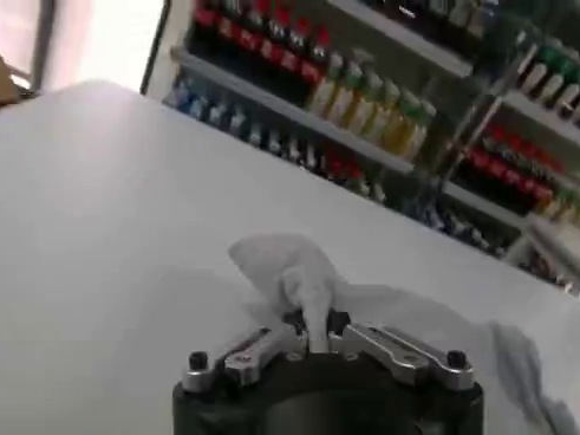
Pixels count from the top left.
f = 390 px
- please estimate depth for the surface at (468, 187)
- 1412 mm
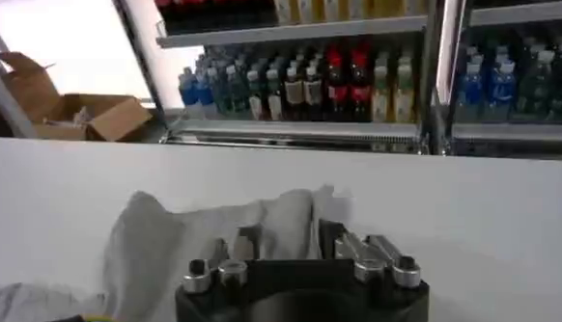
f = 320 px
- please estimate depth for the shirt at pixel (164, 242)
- 233 mm
